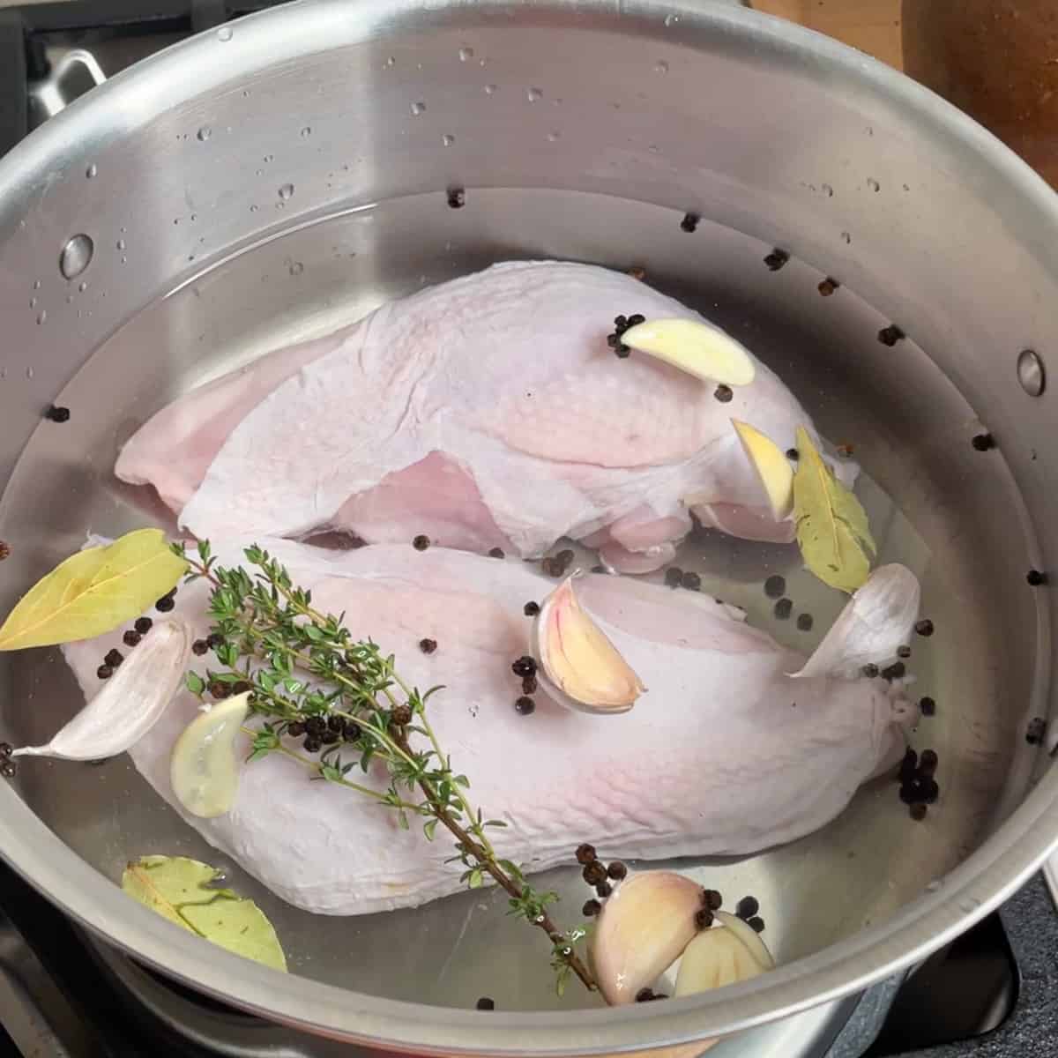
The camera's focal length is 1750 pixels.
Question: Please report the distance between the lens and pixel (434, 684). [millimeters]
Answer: Pixel (434, 684) sits about 402 mm away.

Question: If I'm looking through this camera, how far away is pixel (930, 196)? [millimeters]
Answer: 428 mm from the camera.

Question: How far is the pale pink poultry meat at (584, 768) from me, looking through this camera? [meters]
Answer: I'd estimate 0.399 m.

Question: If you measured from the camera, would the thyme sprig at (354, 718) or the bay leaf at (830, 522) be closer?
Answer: The thyme sprig is nearer.

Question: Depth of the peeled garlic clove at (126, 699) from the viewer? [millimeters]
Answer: Around 398 mm.

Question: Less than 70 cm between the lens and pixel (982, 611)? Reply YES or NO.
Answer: YES

